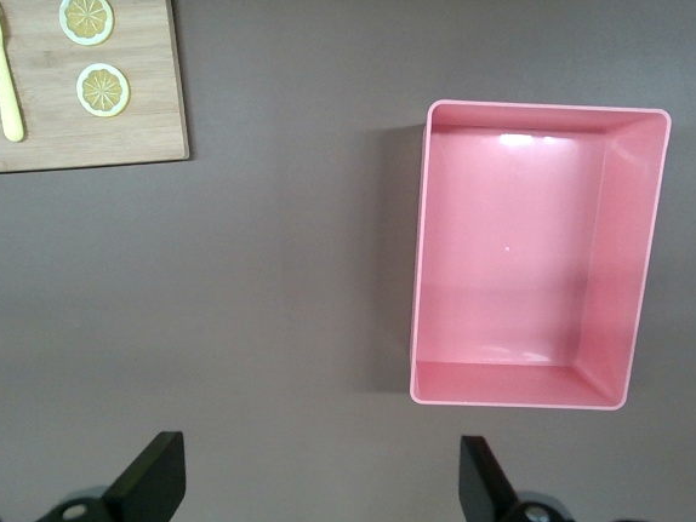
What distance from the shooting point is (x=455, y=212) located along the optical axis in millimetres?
575

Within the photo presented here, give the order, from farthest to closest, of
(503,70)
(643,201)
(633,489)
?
(633,489) → (503,70) → (643,201)

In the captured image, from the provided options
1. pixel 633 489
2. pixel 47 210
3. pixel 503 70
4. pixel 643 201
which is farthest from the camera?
pixel 633 489

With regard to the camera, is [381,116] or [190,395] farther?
[190,395]

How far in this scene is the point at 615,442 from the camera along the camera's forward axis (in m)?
0.62

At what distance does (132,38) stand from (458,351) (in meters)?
0.54

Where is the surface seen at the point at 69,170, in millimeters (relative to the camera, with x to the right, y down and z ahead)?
(-341, -111, 580)

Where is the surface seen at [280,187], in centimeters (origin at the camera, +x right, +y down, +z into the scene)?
(-8.2, -9.0, 57.7)

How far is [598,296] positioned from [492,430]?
225 millimetres

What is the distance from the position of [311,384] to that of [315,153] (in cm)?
29.9

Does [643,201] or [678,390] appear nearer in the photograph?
[643,201]

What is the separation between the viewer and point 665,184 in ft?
1.84

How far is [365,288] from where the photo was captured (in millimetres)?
596

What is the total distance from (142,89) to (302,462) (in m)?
0.52

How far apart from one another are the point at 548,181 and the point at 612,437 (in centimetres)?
36.2

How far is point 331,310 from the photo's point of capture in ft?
1.98

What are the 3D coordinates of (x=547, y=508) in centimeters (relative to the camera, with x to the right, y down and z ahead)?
(4.5, 5.6, 10.3)

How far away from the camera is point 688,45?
0.54 metres

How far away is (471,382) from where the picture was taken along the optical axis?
55.6cm

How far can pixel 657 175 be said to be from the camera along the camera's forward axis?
0.47 m

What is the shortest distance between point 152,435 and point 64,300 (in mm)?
214

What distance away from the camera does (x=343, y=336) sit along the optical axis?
1.993ft

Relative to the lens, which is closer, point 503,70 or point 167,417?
point 503,70
